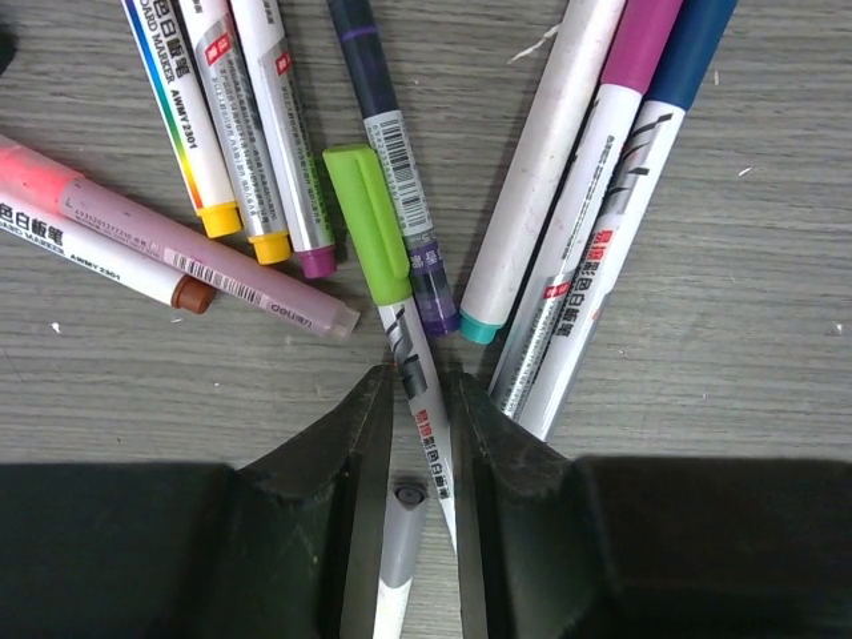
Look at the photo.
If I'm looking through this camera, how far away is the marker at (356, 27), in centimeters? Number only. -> 12.1
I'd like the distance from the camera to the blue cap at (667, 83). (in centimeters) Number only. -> 11.8
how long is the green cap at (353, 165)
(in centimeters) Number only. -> 4.0
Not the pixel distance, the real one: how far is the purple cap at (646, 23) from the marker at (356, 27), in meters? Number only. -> 0.066
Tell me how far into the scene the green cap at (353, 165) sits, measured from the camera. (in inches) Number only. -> 4.9
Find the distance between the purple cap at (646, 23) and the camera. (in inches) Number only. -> 4.5
